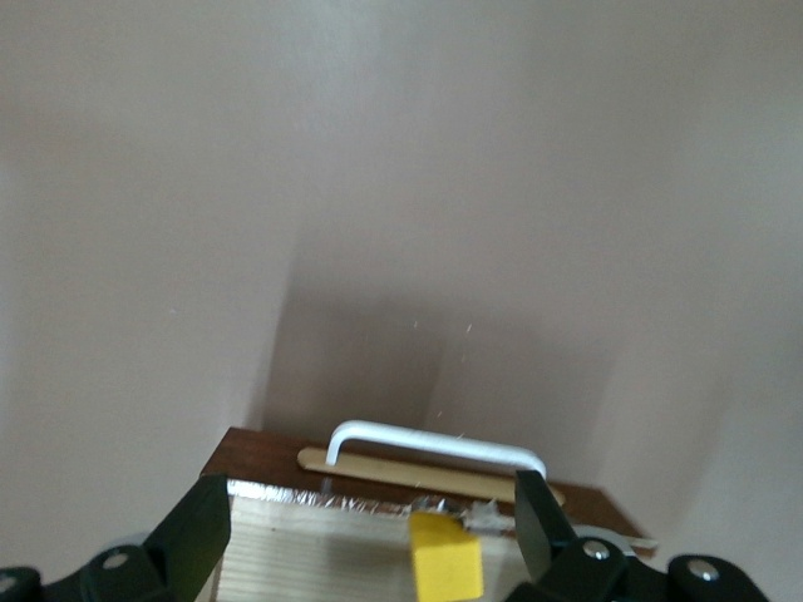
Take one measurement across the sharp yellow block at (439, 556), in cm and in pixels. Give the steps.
Physical size ≈ 5.0 cm
Edge pixels: (412, 559), (479, 552)
Size in the image = √((479 − 412)² + (559 − 552)²) = 67 px
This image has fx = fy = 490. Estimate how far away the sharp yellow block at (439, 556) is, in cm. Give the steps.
Distance from the camera = focal length × physical size ÷ size in the image = 490 × 5.0 ÷ 67 = 36.6 cm
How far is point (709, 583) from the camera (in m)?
0.091
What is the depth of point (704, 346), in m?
0.526
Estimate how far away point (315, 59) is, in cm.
43.1
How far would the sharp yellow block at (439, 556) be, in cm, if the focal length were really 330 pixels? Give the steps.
Distance from the camera = focal length × physical size ÷ size in the image = 330 × 5.0 ÷ 67 = 24.6 cm
